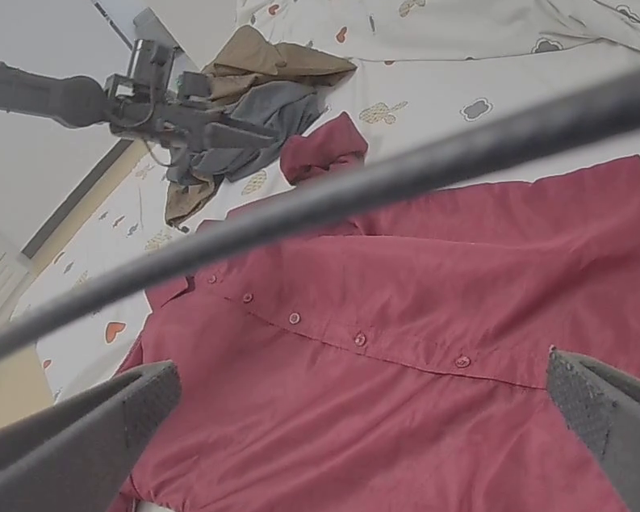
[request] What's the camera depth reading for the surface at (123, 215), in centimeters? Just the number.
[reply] 105.2
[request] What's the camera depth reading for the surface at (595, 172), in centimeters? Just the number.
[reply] 35.5
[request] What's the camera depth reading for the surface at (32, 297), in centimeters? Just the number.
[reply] 108.5
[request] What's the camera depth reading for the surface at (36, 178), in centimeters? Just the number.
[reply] 267.7
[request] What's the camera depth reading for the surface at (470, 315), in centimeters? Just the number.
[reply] 35.4
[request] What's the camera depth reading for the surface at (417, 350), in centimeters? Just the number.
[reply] 37.2
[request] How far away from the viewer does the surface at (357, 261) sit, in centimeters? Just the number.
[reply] 43.6
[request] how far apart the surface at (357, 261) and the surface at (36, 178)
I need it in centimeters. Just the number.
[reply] 309.1
